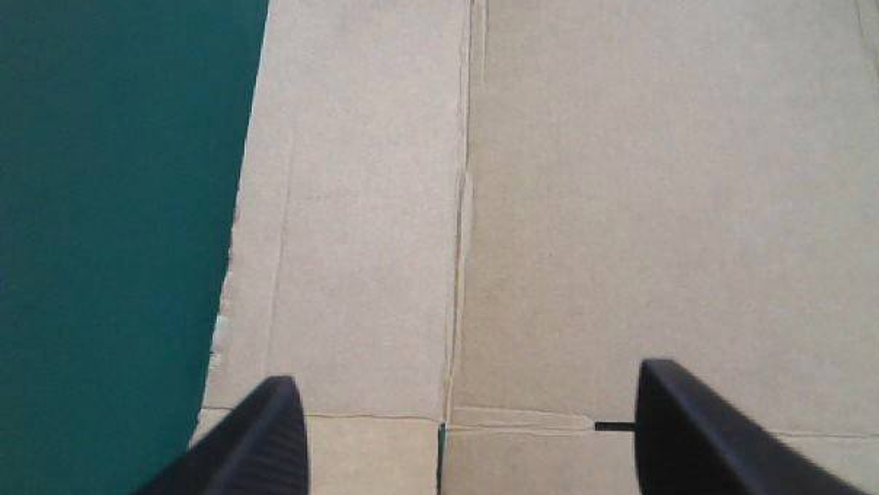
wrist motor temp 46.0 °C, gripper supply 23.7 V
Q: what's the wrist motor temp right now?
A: The wrist motor is at 46.0 °C.
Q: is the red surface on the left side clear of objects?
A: It's dark teal, not red, and it looks clear.
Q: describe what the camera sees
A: Creased tan cardboard lies flat on a dark teal surface, with two blurry dark gripper fingers at the bottom of the frame.
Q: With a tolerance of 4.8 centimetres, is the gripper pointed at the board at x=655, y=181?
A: No
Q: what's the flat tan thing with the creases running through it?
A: It looks like a flattened piece of cardboard.
